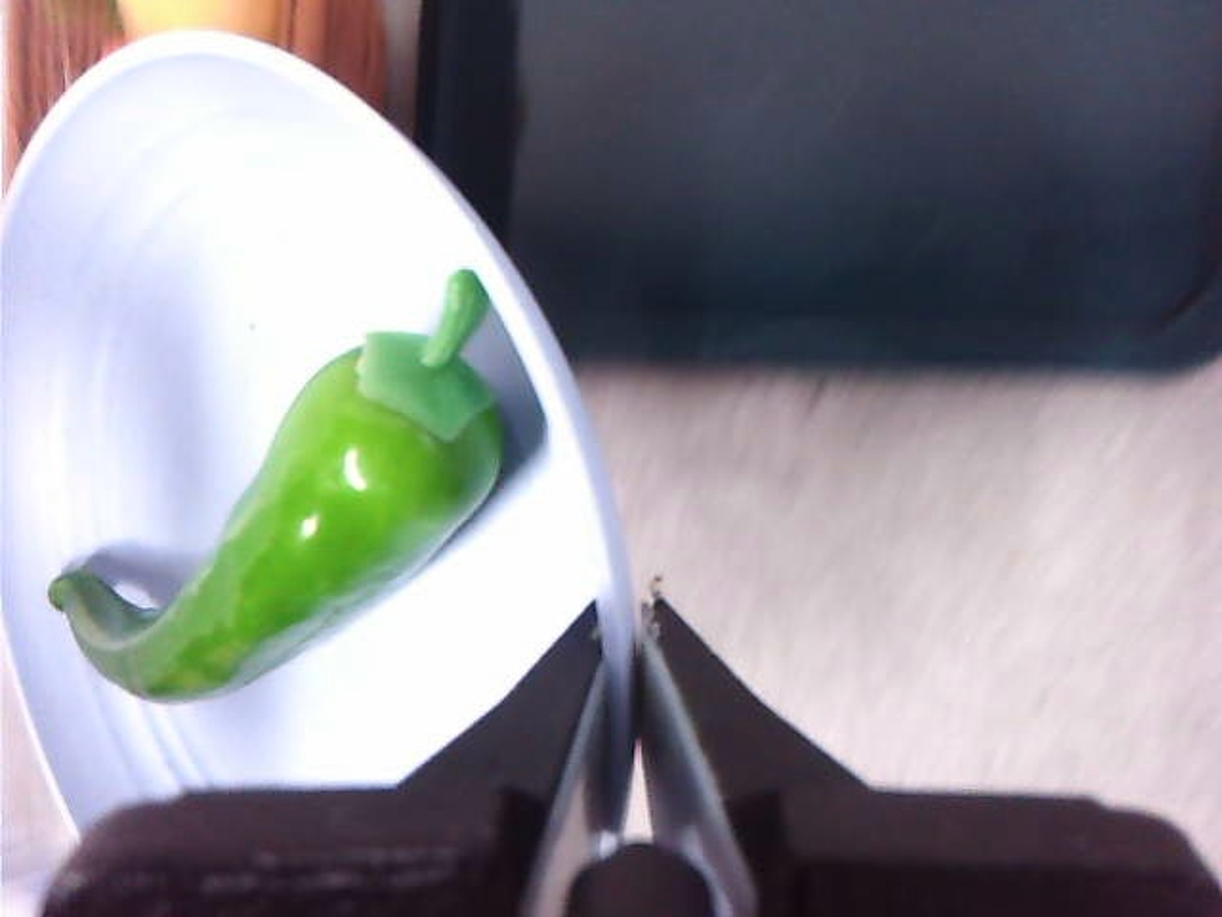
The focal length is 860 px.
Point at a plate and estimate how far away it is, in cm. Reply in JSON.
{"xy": [218, 218], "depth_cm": 16.9}
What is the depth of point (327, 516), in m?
0.131
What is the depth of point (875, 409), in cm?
24.4
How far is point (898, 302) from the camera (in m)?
0.237
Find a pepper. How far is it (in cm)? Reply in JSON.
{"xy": [384, 457], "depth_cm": 12.6}
